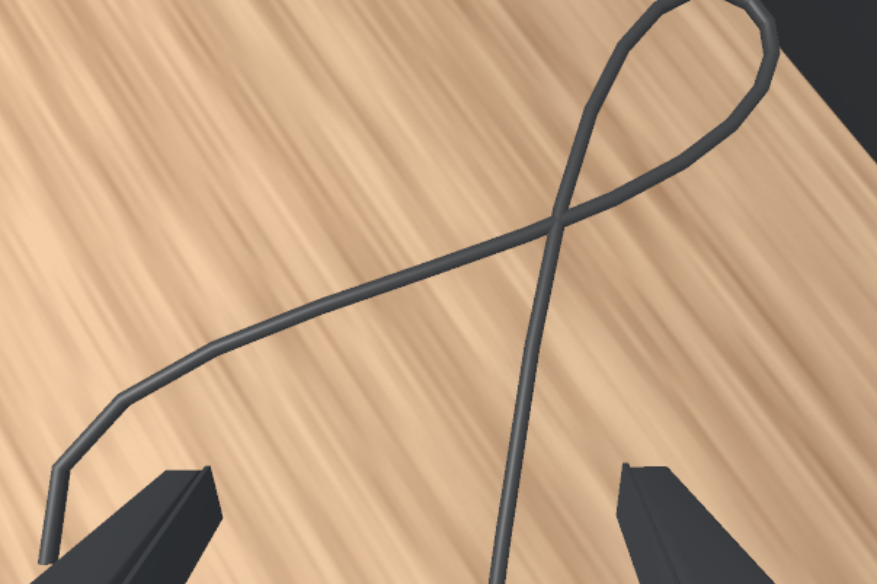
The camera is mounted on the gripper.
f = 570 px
Measured from the camera, the surface at (858,459) is 5.2 inches away.
The forward distance from the fingertips along the gripper's axis to the surface at (864,461) is 1.0 inches.
The approach-axis offset between the TCP and the surface at (597,427) is 1.2 inches.
From the hand's current position, the surface at (864,461) is to the right.
